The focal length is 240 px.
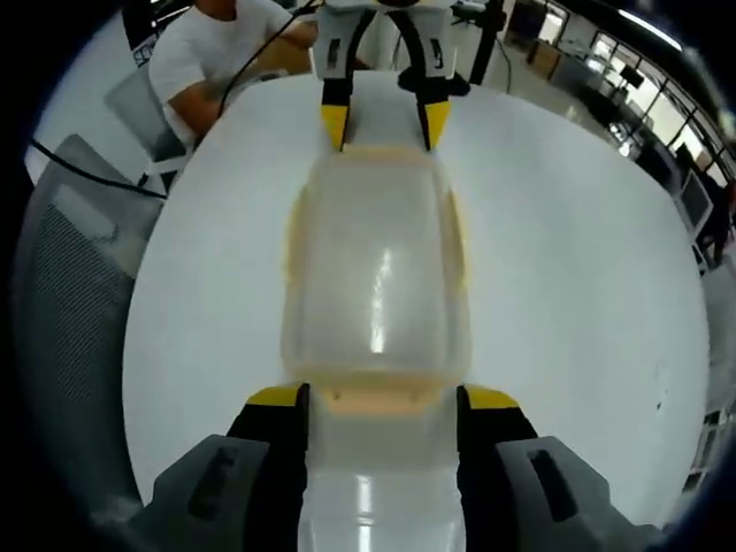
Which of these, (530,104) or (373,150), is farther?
(530,104)

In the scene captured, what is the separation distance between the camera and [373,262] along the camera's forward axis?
0.503 feet

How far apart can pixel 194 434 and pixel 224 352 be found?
0.070 meters

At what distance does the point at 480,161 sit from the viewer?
0.195 m

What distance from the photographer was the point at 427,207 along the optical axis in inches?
6.71

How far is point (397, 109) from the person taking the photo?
222 mm

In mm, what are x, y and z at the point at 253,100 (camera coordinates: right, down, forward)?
(-176, -255, 241)

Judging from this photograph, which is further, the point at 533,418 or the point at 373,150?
the point at 373,150

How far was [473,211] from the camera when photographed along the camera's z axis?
0.172m

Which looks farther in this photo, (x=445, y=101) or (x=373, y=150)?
(x=373, y=150)

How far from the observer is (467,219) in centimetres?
16.9

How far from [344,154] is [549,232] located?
190 millimetres

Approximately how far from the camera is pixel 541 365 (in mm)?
132

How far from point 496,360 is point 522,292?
5.2cm

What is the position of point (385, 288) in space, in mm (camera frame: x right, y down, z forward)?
(5, 5, 147)

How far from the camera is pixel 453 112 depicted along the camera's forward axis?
0.748ft

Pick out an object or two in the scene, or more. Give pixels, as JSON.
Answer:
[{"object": "clear lid", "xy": [377, 269]}]

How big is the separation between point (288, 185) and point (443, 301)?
0.482ft
